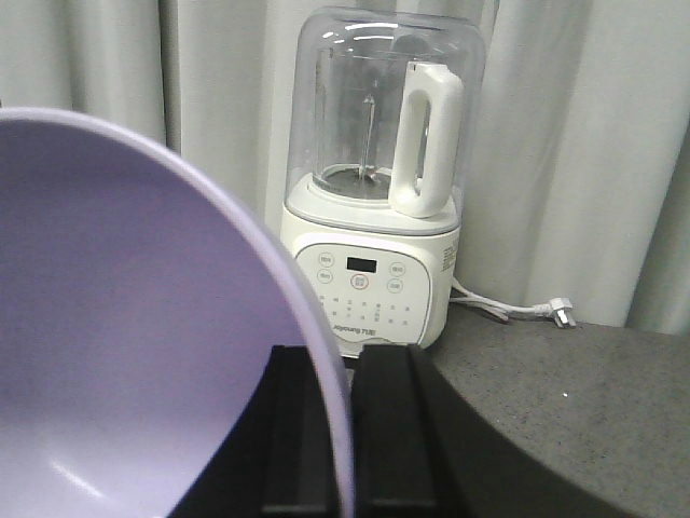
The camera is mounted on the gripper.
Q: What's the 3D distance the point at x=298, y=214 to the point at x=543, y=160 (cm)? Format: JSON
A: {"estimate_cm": 33.5}
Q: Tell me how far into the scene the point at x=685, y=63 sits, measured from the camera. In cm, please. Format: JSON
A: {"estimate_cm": 59.8}
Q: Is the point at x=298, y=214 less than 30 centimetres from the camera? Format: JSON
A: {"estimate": false}
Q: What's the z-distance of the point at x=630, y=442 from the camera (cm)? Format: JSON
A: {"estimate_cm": 52.4}
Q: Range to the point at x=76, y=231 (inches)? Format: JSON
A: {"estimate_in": 5.5}
